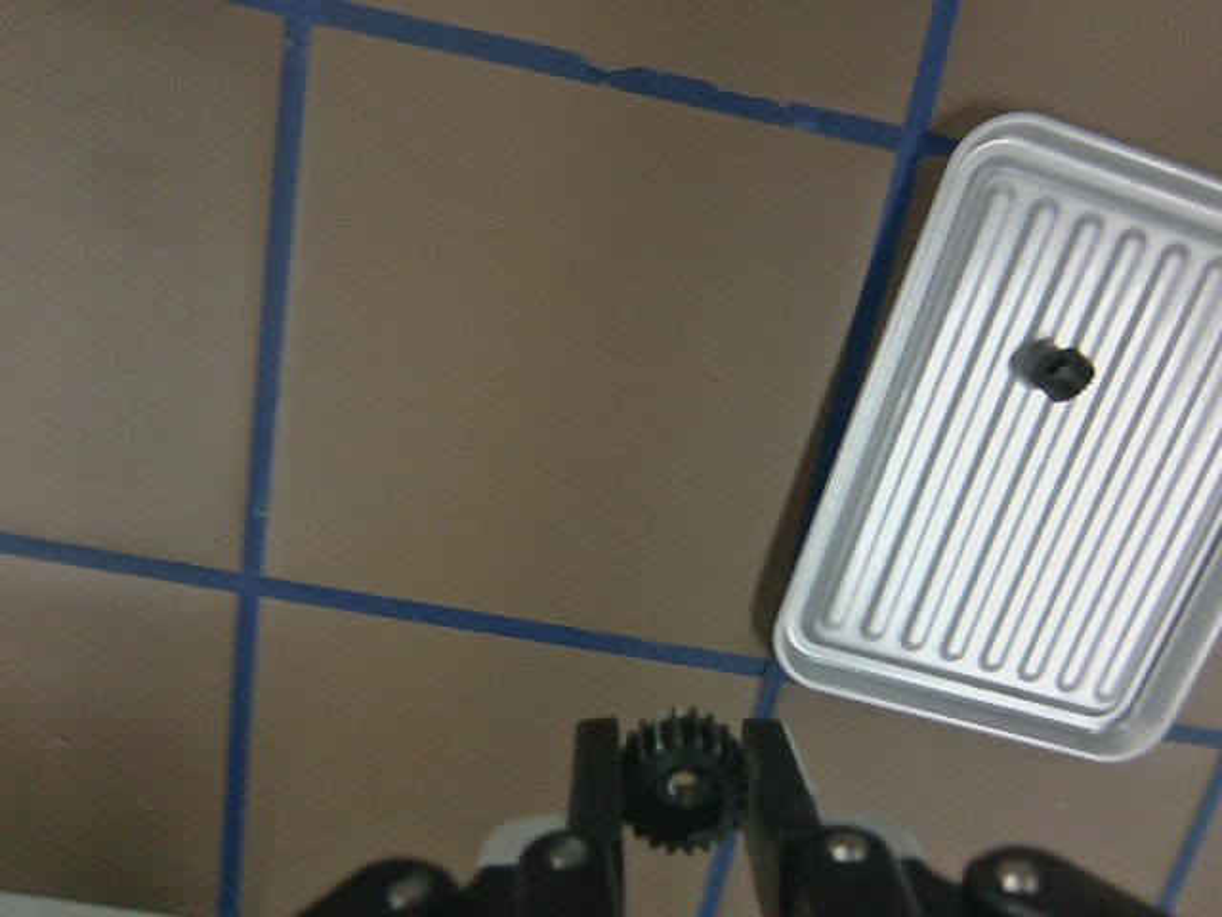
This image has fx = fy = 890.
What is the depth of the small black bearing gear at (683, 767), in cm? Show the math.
Actual size ≈ 2.2 cm
Edge pixels: (683, 713), (683, 851)
Size in pixels = 851 - 713 = 138 px
Distance from the camera = focal length · actual size / size in pixels = 890 · 2.2 / 138 = 14.2 cm
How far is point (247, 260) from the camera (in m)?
0.356
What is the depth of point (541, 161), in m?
0.348
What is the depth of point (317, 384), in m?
0.371
